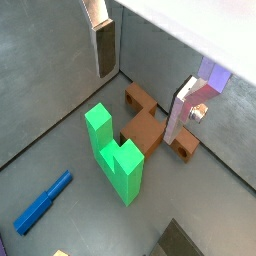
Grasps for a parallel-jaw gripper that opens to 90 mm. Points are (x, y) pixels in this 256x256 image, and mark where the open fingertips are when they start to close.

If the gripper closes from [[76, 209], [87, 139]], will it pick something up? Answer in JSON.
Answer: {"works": false, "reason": "finger_hits_object"}

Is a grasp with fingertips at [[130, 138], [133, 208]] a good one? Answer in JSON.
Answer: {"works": true}

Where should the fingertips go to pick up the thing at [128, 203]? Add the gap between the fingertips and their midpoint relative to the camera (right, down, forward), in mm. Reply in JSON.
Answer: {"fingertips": [[92, 156], [122, 129]], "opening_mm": 59, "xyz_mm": [-27, 16, 251]}

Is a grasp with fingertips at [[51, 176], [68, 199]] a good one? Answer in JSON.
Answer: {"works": true}

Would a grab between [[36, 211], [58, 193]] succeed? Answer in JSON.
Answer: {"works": false, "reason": "too_narrow"}

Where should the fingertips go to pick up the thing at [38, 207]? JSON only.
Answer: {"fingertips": [[37, 189], [54, 221]]}

